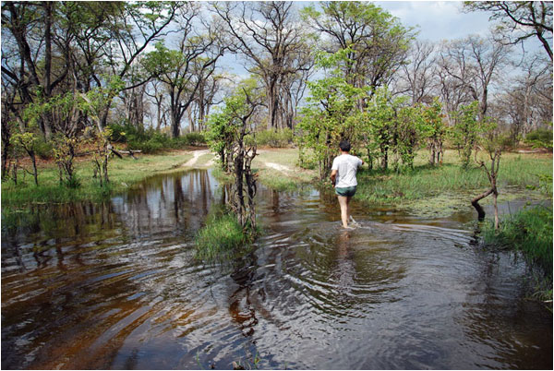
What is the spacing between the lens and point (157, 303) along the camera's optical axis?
13.6ft

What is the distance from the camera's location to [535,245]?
5.07 meters

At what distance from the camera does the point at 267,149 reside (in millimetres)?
34188

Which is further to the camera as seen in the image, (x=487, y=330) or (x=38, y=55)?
(x=38, y=55)

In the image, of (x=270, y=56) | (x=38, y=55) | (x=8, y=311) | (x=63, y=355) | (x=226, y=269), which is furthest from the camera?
(x=270, y=56)

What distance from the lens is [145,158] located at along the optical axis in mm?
28297

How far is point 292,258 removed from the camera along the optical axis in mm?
5590

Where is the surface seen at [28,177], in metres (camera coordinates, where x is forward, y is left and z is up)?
(15.55, 11.14, 0.35)

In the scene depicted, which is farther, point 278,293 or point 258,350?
point 278,293

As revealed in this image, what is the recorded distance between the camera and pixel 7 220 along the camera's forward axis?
8500 millimetres

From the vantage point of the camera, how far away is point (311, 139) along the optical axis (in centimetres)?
1367

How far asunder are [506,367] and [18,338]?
4496 mm

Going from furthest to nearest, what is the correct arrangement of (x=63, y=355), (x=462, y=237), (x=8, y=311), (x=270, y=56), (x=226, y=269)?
(x=270, y=56)
(x=462, y=237)
(x=226, y=269)
(x=8, y=311)
(x=63, y=355)

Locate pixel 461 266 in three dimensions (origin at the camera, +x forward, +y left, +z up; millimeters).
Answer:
(5008, -2654, -1164)

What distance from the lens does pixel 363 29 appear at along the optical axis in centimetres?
3241

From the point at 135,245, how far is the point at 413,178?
9892mm

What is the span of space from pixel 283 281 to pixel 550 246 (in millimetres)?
3682

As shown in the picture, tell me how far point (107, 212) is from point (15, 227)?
2162mm

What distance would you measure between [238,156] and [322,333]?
367 centimetres

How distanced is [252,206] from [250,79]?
152 ft

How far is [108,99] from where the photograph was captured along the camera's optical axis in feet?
54.3

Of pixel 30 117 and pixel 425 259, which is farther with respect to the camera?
pixel 30 117

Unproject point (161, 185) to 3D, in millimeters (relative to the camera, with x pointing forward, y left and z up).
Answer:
(15766, 5256, -21)
